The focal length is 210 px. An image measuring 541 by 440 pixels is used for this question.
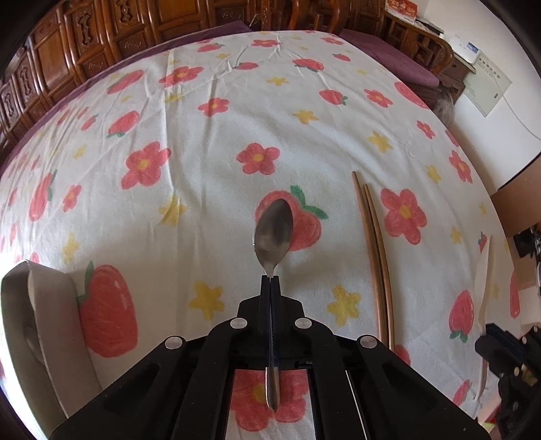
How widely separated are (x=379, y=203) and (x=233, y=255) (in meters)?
0.13

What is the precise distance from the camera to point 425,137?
0.20 meters

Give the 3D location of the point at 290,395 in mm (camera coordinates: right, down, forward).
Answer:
(14, 111, 108)

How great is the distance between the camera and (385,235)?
0.490 feet

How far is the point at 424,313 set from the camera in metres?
0.13

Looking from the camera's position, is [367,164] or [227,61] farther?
[227,61]

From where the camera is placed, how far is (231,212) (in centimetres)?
15.1

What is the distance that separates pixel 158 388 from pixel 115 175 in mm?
199

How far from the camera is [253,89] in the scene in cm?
20.7

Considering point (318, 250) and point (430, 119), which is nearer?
point (318, 250)

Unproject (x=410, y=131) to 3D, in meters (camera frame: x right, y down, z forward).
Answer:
(0.180, -0.126, 0.200)

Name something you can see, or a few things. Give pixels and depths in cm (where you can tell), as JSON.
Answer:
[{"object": "chopsticks", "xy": [374, 250], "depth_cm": 14.3}, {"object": "rice paddle", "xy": [481, 281]}, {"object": "grey-white holder", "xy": [37, 321]}, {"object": "metal spoon", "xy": [272, 233], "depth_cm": 13.7}, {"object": "flowery tablecloth", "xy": [202, 135], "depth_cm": 17.8}]

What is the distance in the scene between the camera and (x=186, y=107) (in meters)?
0.20

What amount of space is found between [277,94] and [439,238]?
0.23 meters

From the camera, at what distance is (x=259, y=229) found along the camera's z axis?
0.14m

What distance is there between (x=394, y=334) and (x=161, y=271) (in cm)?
17.9

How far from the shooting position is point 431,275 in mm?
138
